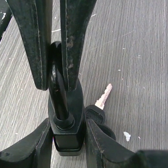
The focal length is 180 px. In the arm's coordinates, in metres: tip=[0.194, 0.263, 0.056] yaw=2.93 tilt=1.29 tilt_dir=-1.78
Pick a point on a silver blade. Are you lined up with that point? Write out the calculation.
Silver blade: pixel (103, 96)
Spot straight below the gripper: (69, 122)
Error right in the image ≈ 0.040 m
Error up in the image ≈ 0.046 m
Image right, in the arm's axes = (cos(yaw), sin(yaw)) = (cos(2.93), sin(2.93)) = (-0.978, 0.210)
Image up, in the arm's axes = (-sin(yaw), cos(yaw)) = (-0.210, -0.978)
Move = error right × image right + error up × image up = 0.040 × (-0.978, 0.210) + 0.046 × (-0.210, -0.978) = (-0.049, -0.037) m
Goal = tip + move = (0.194, 0.263) + (-0.049, -0.037) = (0.145, 0.226) m
Distance to move = √((-0.049)² + (-0.037)²) = 0.061 m
Lined up (within 0.02 m)? 0.061 ≥ 0.02, so no
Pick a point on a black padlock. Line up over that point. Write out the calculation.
Black padlock: pixel (65, 126)
Spot straight below the gripper: (69, 122)
Error right in the image ≈ -0.001 m
Error up in the image ≈ -0.014 m
Image right, in the arm's axes = (cos(yaw), sin(yaw)) = (cos(2.93), sin(2.93)) = (-0.978, 0.210)
Image up, in the arm's axes = (-sin(yaw), cos(yaw)) = (-0.210, -0.978)
Move = error right × image right + error up × image up = -0.001 × (-0.978, 0.210) + (-0.014) × (-0.210, -0.978) = (0.004, 0.013) m
Goal = tip + move = (0.194, 0.263) + (0.004, 0.013) = (0.198, 0.276) m
Distance to move = √(0.004² + 0.013²) = 0.014 m
Lined up already (within 0.02 m)? 0.014 < 0.02, so yes
